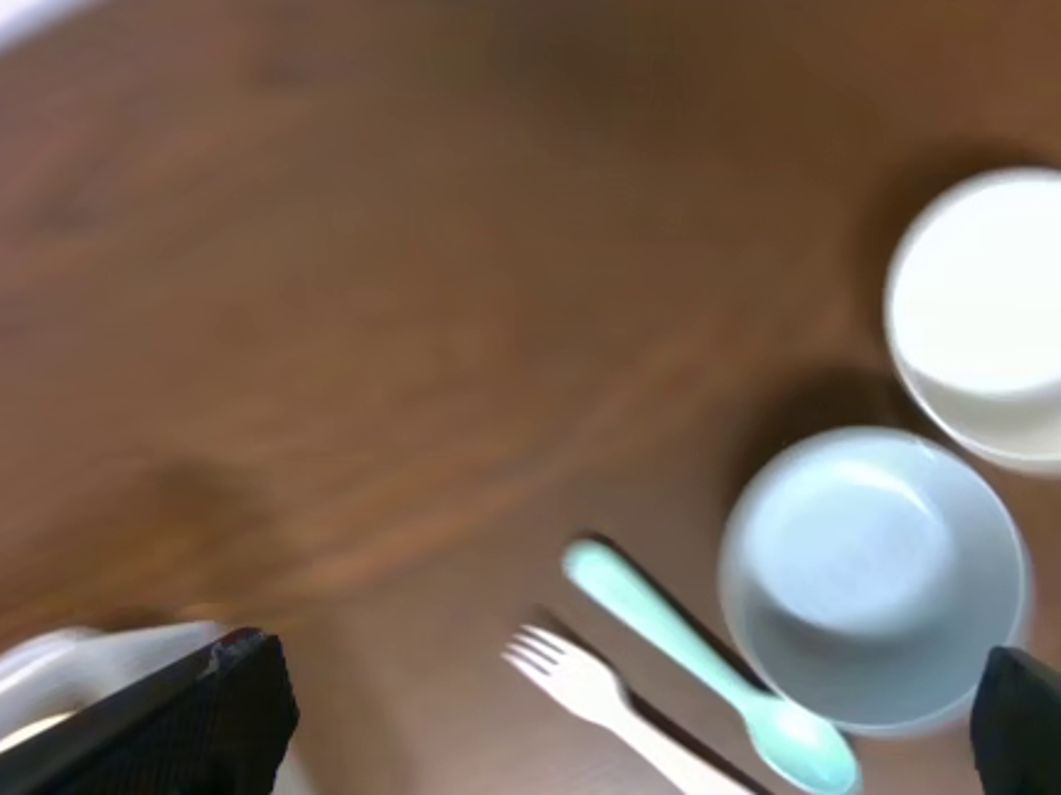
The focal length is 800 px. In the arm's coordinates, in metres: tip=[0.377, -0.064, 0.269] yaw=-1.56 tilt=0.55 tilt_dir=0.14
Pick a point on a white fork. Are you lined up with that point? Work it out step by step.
White fork: at (574, 678)
Going straight down, the gripper lands at: (668, 559)
Offset right in the picture ≈ -0.043 m
Offset up in the picture ≈ -0.055 m
Picture right, in the arm's axes = (cos(yaw), sin(yaw)) = (cos(-1.56), sin(-1.56)) = (0.011, -1.000)
Picture up, in the arm's axes = (-sin(yaw), cos(yaw)) = (1.000, 0.011)
Move = offset right · picture right + offset up · picture up = -0.043 · (0.011, -1.000) + (-0.055) · (1.000, 0.011) = (-0.055, 0.042) m
New position = tip + move = (0.377, -0.064) + (-0.055, 0.042) = (0.322, -0.022) m
Length of the move = √((-0.055)² + 0.042²) = 0.069 m
Lined up (within 0.02 m)? 0.069 ≥ 0.02, so no
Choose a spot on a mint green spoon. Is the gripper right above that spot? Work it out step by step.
Mint green spoon: at (806, 749)
Going straight down, the gripper lands at: (668, 559)
Offset right in the picture ≈ 0.061 m
Offset up in the picture ≈ -0.083 m
Picture right, in the arm's axes = (cos(yaw), sin(yaw)) = (cos(-1.56), sin(-1.56)) = (0.011, -1.000)
Picture up, in the arm's axes = (-sin(yaw), cos(yaw)) = (1.000, 0.011)
Move = offset right · picture right + offset up · picture up = 0.061 · (0.011, -1.000) + (-0.083) · (1.000, 0.011) = (-0.082, -0.062) m
New position = tip + move = (0.377, -0.064) + (-0.082, -0.062) = (0.295, -0.126) m
Length of the move = √((-0.082)² + (-0.062)²) = 0.103 m
Lined up (within 0.02 m)? 0.103 ≥ 0.02, so no
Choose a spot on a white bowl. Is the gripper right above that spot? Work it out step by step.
White bowl: at (1040, 321)
Going straight down, the gripper lands at: (668, 559)
Offset right in the picture ≈ 0.172 m
Offset up in the picture ≈ 0.111 m
Picture right, in the arm's axes = (cos(yaw), sin(yaw)) = (cos(-1.56), sin(-1.56)) = (0.011, -1.000)
Picture up, in the arm's axes = (-sin(yaw), cos(yaw)) = (1.000, 0.011)
Move = offset right · picture right + offset up · picture up = 0.172 · (0.011, -1.000) + 0.111 · (1.000, 0.011) = (0.113, -0.171) m
New position = tip + move = (0.377, -0.064) + (0.113, -0.171) = (0.490, -0.235) m
Length of the move = √(0.113² + (-0.171)²) = 0.205 m
Lined up (within 0.02 m)? 0.205 ≥ 0.02, so no
